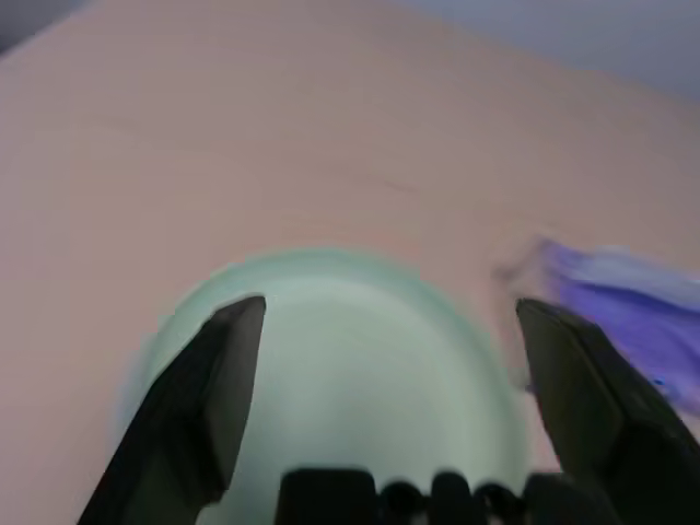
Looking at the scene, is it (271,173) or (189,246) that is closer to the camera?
(189,246)

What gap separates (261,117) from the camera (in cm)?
41.0

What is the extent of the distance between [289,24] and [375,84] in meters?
0.173

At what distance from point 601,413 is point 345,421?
0.535ft

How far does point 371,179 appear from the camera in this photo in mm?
389

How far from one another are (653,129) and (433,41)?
394mm

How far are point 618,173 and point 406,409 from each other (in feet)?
1.608

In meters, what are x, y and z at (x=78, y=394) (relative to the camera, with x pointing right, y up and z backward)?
(-0.130, -0.061, -0.202)

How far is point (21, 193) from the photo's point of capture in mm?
274

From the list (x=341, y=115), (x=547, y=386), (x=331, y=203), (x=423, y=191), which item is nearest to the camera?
(x=547, y=386)

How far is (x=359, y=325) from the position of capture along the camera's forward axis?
0.258m

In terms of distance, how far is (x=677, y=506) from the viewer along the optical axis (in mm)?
65

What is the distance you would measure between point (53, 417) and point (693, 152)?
883 mm

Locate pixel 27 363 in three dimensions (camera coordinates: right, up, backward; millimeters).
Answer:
(-156, -47, -206)

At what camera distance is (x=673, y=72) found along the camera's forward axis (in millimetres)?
952

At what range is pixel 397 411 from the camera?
230mm

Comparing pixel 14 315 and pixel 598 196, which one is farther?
pixel 598 196

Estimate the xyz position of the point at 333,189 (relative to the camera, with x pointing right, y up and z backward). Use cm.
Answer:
(-1.5, 6.5, -36.4)

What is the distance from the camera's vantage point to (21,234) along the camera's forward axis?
25.3 centimetres

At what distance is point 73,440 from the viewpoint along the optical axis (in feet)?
0.621

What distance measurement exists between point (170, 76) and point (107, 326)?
294mm

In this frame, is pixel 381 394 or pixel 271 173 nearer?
pixel 381 394

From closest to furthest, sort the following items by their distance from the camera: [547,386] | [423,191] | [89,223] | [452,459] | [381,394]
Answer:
[547,386], [452,459], [381,394], [89,223], [423,191]
